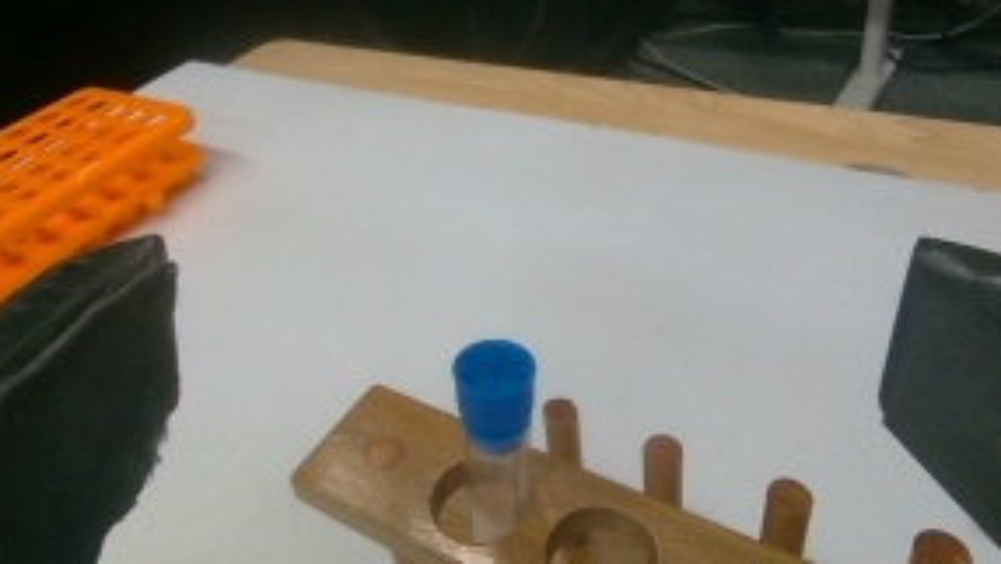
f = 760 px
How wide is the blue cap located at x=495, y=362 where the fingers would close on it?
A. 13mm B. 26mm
A.
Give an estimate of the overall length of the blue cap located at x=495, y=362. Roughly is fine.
21mm.
